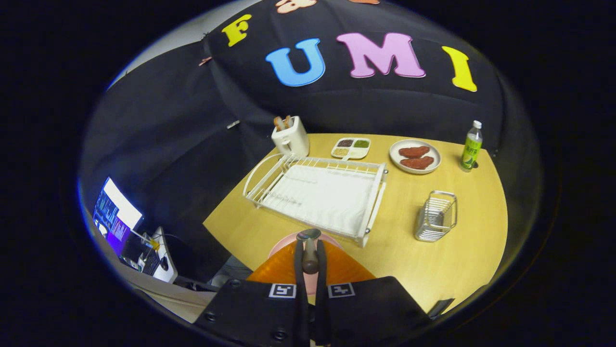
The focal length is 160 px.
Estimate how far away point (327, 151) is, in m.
0.704
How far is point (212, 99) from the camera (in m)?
0.768
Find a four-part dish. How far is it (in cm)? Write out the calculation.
Location: (351, 148)
Edges: (332, 149), (369, 149)
Span in pixels = 369 − 332 = 37 px
Physical span ≈ 16.0 cm
Depth = focal length × physical span ÷ span in pixels = 160 × 16.0 ÷ 37 = 69.2 cm
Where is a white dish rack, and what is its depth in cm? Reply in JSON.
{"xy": [317, 193], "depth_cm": 50.7}
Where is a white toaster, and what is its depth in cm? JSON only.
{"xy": [290, 135], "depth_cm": 60.6}
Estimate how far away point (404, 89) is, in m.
0.513
